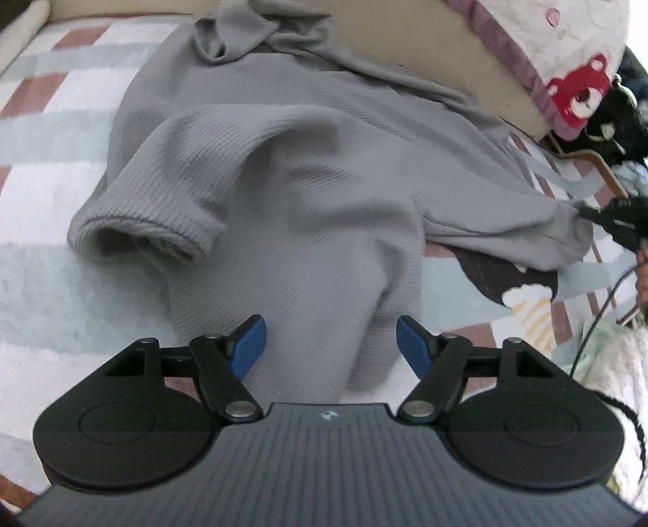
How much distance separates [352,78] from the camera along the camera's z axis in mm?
331

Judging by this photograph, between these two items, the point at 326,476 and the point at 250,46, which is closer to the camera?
the point at 326,476

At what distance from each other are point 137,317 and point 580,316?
1.803 ft

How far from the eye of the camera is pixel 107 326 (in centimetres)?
13.4

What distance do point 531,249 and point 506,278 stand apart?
0.277ft

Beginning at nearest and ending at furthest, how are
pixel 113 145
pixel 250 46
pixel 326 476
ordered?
pixel 326 476
pixel 113 145
pixel 250 46

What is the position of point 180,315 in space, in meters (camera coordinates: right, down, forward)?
(-0.080, 0.032, 0.149)

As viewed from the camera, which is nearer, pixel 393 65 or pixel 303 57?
pixel 303 57

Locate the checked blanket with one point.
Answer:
(60, 276)

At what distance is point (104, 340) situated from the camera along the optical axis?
0.13 meters

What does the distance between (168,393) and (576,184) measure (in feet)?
3.34

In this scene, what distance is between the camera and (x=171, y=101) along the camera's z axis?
20.4 centimetres

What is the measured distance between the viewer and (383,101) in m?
0.33

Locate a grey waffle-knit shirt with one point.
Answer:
(283, 170)

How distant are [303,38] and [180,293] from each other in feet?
1.03

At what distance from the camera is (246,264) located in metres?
0.17

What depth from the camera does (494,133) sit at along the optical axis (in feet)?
1.47

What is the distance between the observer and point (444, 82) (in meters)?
0.48

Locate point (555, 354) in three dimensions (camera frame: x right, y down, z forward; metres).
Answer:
(0.280, 0.119, 0.276)

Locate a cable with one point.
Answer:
[600, 315]
